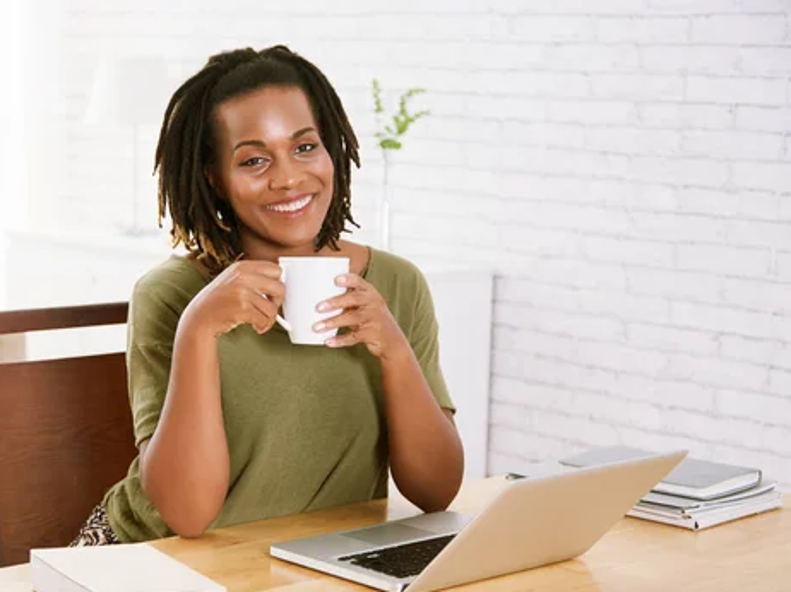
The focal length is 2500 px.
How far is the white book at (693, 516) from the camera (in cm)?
309.4
